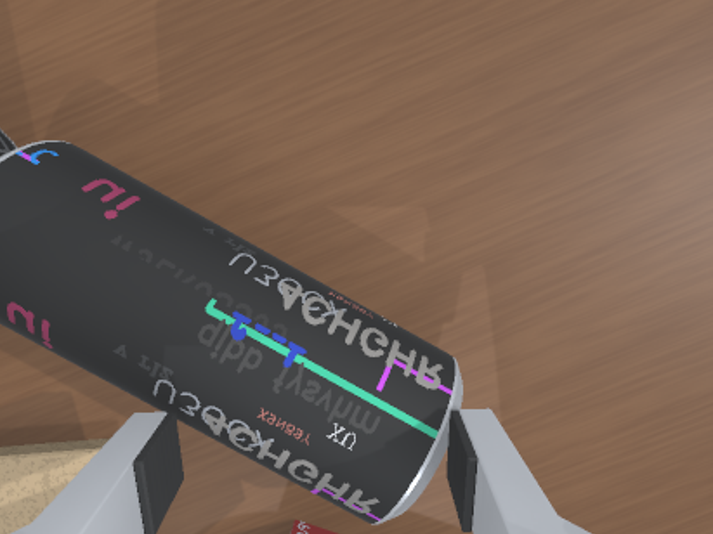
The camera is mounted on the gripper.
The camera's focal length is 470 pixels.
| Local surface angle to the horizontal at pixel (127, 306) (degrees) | 5 |
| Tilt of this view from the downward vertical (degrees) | 3 |
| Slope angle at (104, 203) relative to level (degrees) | 48 |
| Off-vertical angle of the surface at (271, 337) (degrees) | 64 |
